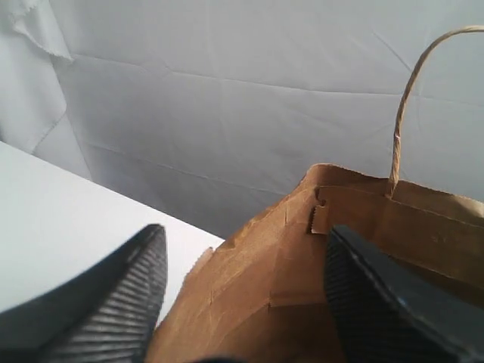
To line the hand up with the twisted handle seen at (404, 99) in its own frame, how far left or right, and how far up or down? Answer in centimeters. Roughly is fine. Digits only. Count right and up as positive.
10, 3
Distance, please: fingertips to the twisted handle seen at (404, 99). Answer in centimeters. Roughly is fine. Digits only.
16
